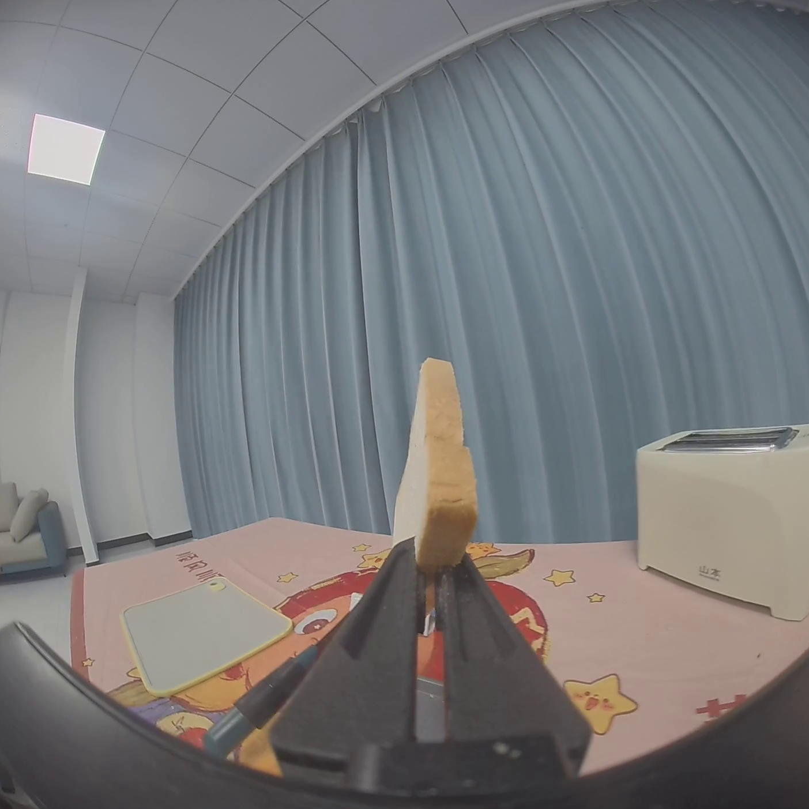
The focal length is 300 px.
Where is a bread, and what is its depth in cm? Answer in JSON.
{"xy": [438, 478], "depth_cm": 7.4}
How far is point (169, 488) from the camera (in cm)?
253.4
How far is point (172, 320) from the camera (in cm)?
280.4
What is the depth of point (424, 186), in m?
1.112
